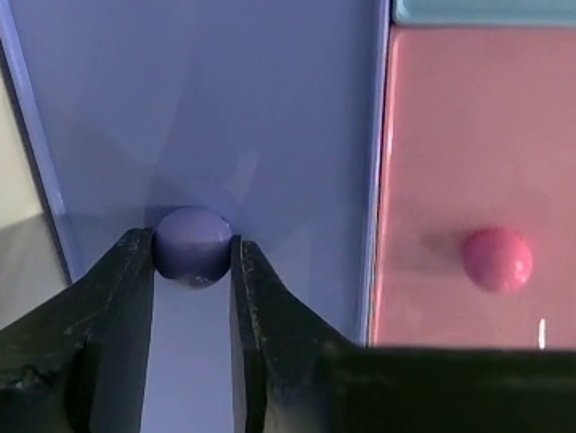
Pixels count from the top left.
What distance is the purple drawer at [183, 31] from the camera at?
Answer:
4.7 inches
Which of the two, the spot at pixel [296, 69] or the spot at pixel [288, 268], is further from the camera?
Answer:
The spot at pixel [288, 268]
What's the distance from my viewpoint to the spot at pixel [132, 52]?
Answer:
4.8 inches
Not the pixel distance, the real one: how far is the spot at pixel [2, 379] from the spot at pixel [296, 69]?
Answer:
3.2 inches
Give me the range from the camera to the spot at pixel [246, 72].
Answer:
4.8 inches
